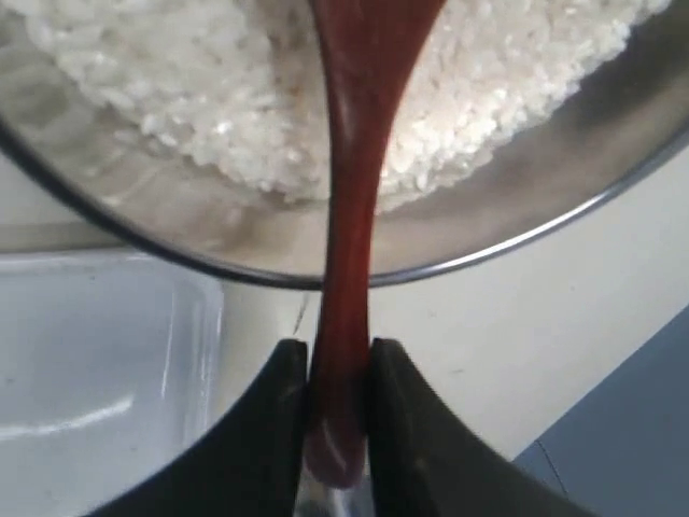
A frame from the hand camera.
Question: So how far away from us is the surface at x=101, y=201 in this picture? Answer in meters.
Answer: 0.077 meters

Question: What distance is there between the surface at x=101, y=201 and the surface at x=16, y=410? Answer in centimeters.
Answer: 18.2 centimeters

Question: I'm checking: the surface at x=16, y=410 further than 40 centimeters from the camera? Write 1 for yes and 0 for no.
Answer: 0

